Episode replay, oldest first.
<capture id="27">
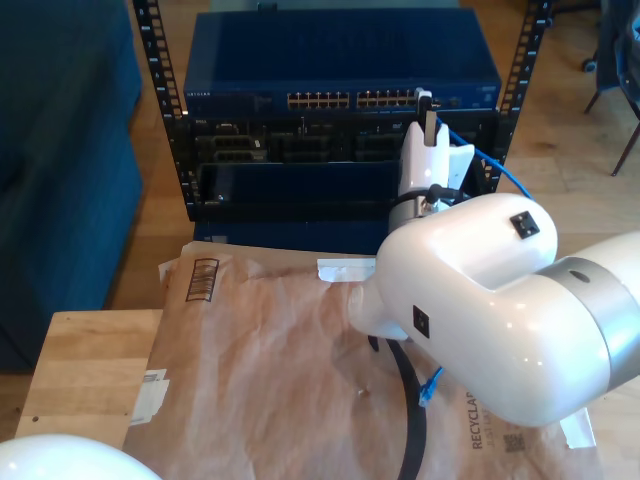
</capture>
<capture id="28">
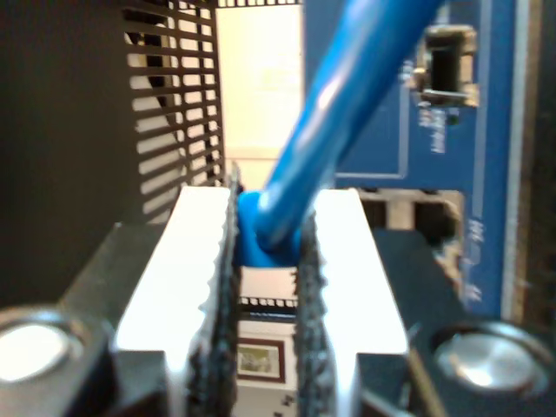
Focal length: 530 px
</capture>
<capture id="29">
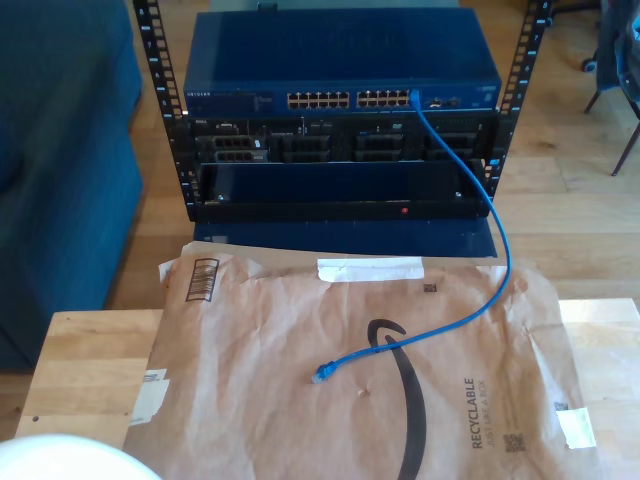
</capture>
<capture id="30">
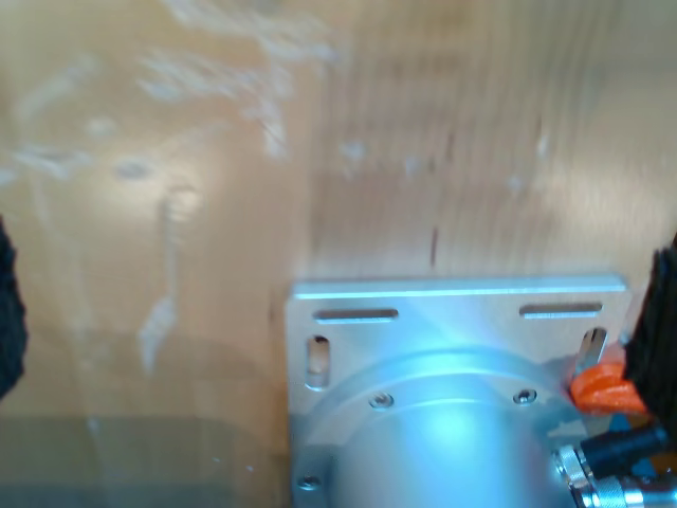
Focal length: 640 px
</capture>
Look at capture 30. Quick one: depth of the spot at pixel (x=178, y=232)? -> 21.8 cm.
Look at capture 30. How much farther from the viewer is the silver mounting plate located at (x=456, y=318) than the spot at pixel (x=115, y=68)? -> 5.1 cm.
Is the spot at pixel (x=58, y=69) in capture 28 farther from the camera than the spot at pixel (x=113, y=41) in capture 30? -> Yes.
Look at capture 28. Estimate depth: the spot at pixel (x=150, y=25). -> 38.2 cm.
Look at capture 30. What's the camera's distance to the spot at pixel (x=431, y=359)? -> 24.2 cm.
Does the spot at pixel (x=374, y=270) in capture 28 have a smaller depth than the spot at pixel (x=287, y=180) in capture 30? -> Yes.
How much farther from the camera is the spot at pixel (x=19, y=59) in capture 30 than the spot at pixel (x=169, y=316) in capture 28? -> 11.2 cm.
